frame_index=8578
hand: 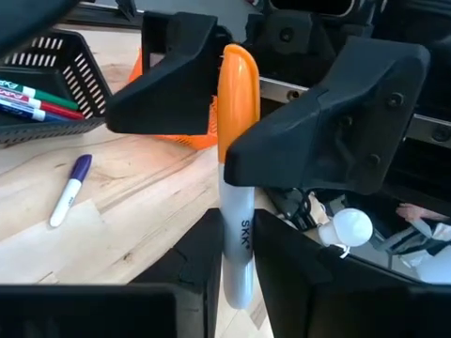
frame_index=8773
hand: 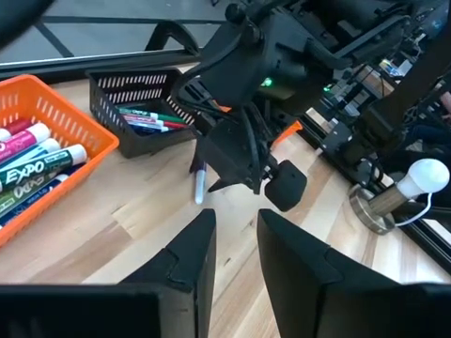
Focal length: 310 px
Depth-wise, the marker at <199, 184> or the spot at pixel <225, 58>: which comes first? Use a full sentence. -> The marker at <199, 184> and the spot at pixel <225, 58> differ in depth, and the closer of them is the spot at pixel <225, 58>.
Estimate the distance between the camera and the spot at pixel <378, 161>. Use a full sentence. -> The depth of the spot at pixel <378, 161> is 64.0 cm.
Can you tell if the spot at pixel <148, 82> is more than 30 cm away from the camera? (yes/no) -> Yes.
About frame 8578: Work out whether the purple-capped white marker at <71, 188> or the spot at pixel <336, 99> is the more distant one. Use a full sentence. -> Between the purple-capped white marker at <71, 188> and the spot at pixel <336, 99>, the object deeper in the scene is the purple-capped white marker at <71, 188>.
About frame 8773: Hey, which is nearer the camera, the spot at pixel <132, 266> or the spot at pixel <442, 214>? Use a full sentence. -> The spot at pixel <132, 266> and the spot at pixel <442, 214> differ in depth, and the closer of them is the spot at pixel <132, 266>.
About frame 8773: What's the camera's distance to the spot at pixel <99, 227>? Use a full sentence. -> The range from the camera to the spot at pixel <99, 227> is 28.7 cm.
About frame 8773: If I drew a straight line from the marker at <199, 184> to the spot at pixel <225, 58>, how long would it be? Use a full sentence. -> The estimated distance from the spot at pixel <225, 58> to the marker at <199, 184> is 19.4 cm.
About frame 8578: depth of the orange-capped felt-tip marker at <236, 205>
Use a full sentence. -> The distance from the camera to the orange-capped felt-tip marker at <236, 205> is 9.7 cm.
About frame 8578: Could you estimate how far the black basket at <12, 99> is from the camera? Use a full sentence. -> The estimated depth of the black basket at <12, 99> from the camera is 28.7 cm.
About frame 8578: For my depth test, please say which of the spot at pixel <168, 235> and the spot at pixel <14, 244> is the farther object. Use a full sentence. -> Given the spot at pixel <168, 235> and the spot at pixel <14, 244>, the farther one from the lens is the spot at pixel <168, 235>.
